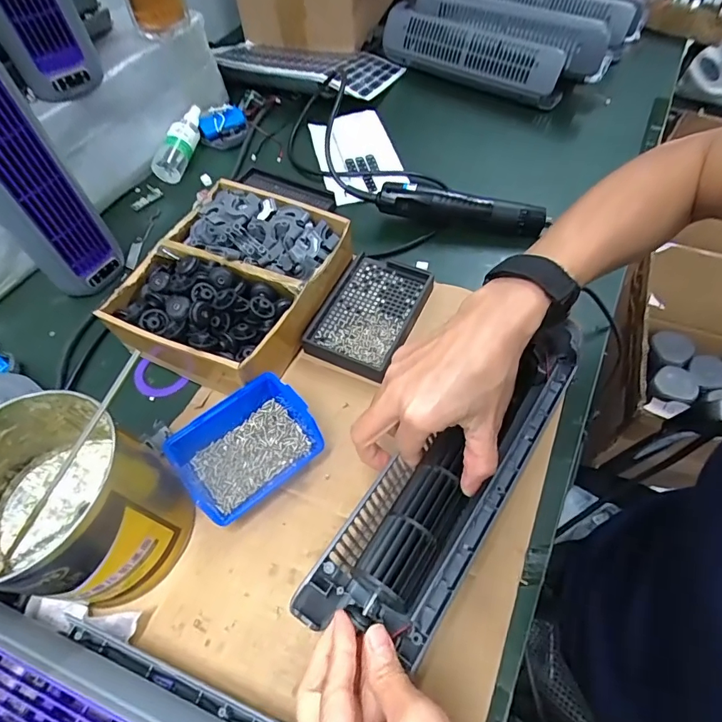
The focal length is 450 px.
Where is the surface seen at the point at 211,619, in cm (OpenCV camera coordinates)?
(-11.2, 19.3, 34.0)

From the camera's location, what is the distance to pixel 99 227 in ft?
1.65

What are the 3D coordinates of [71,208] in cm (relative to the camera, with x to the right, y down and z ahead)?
(-29.5, -15.5, 46.4)

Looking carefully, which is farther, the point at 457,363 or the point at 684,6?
the point at 684,6

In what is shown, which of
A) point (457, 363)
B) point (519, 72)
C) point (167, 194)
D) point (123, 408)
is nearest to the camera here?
point (457, 363)

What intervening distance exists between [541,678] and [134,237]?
0.63 meters

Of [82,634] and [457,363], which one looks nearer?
[457,363]

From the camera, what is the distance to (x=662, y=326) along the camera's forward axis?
961mm

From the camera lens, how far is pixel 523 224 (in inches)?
21.30

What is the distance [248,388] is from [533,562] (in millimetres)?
271

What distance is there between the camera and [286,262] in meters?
0.44

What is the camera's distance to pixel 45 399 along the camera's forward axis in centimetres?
31.9

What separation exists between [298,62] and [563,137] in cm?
46.4

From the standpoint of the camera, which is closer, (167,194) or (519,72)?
(167,194)

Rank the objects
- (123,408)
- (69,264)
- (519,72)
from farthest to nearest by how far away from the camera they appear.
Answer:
(519,72)
(69,264)
(123,408)

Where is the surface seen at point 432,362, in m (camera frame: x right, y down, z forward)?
(0.046, 0.001, 0.297)

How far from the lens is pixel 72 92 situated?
0.52 metres

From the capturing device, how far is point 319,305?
471 mm

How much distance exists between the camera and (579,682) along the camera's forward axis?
343 millimetres

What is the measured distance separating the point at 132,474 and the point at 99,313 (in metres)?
0.18

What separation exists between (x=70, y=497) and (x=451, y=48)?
856 millimetres

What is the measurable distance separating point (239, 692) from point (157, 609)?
8.6 centimetres

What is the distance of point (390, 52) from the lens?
829mm
